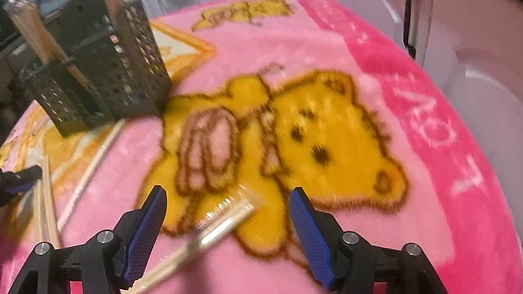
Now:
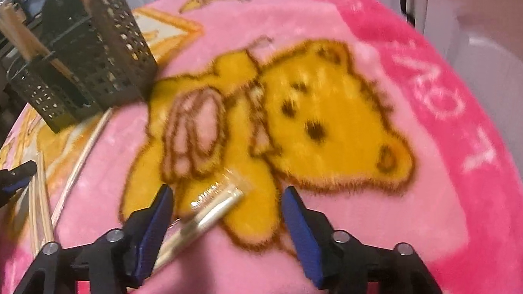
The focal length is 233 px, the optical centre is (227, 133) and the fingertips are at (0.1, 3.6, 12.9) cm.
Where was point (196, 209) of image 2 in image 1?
[210, 220]
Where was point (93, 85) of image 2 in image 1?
[109, 95]
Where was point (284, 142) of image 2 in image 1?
[293, 164]
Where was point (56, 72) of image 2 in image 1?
[72, 78]
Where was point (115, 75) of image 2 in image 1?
[133, 88]
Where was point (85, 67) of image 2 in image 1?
[102, 76]
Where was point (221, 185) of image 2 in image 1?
[234, 200]
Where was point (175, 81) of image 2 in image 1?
[189, 99]
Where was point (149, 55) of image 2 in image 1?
[164, 71]
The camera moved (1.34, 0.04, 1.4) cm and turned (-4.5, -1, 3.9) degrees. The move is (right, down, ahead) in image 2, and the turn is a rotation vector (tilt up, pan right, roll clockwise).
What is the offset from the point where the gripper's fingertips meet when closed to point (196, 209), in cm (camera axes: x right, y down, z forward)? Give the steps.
Match in image 1: (210, 220)
Lens distortion: small
With the camera's turn undone = (210, 220) rotated by (4.5, 1, -3.9) degrees = (220, 200)
Disparity in x = 220 - 196 = 24 px
Pixels from centre = 220 - 227 = -7 px
Depth = (focal length * move right - pixels from centre * move ahead) / disparity = (233 * 1.34 - (-7) * 1.4) / 24 = (312.22 - (-9.8)) / 24 = 322.02 / 24 = 13.4 cm
Right of the camera ≈ -1.9 cm
Down from the camera ≈ 4.6 cm
Offset = (right, down, depth) - fingertips = (-1.9, 4.6, 13.4) - (0.1, 3.6, 12.9) = (-2.0, 1.0, 0.5) cm
Would the fingertips close on that exact spot? maybe
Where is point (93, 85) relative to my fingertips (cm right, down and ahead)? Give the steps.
Match in image 1: (109, 95)
Lens distortion: too large to triangulate
Depth ≈ 21.5 cm
Right of the camera ≈ -14.3 cm
Down from the camera ≈ -5.1 cm
Offset = (right, down, depth) - fingertips = (-14.3, -5.1, 21.5) - (0.1, 3.6, 12.9) = (-14.4, -8.7, 8.6) cm
Would the fingertips close on that exact spot? no
